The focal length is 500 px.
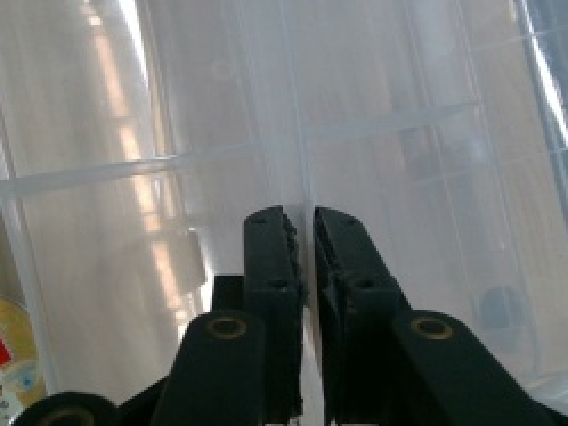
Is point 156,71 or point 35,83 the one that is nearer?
point 35,83

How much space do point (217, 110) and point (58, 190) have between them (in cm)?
10.1

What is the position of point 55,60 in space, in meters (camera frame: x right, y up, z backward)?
(-0.126, 0.084, -0.265)

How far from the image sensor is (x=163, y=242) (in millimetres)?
276

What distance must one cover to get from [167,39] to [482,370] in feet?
0.88

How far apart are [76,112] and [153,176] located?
54mm

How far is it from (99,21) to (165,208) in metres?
0.11

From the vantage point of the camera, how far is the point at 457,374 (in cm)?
6.4

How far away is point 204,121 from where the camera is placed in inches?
11.33

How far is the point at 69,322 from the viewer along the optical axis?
25.3 cm

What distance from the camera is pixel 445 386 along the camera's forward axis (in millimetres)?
62

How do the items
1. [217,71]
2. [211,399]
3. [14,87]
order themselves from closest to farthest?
[211,399] → [14,87] → [217,71]

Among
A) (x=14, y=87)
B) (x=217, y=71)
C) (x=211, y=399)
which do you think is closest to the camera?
(x=211, y=399)

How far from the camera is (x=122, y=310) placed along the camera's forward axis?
263 mm

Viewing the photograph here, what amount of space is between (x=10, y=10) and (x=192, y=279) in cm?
17.8

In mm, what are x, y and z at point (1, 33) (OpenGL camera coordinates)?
(-152, 97, -257)

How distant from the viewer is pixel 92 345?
0.26 meters

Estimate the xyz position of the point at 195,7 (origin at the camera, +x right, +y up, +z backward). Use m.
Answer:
(-0.053, 0.122, -0.291)

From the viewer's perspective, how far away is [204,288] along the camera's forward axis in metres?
0.28

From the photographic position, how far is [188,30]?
11.35 inches

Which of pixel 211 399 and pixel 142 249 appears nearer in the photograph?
pixel 211 399

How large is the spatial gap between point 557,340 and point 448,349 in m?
0.32
